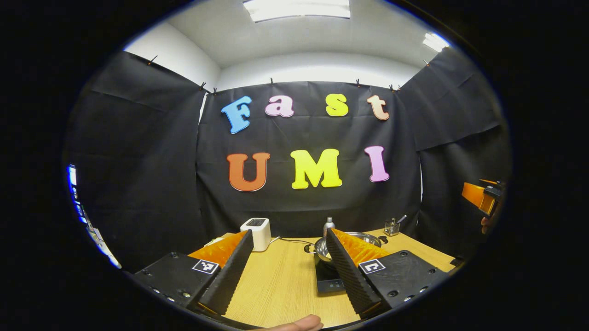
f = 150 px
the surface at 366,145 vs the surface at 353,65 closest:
The surface at 366,145
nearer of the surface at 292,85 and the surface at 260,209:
The surface at 260,209
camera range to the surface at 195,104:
87.6 centimeters
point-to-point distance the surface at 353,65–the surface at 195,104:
177.3 centimeters
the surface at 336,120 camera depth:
105.8 centimeters
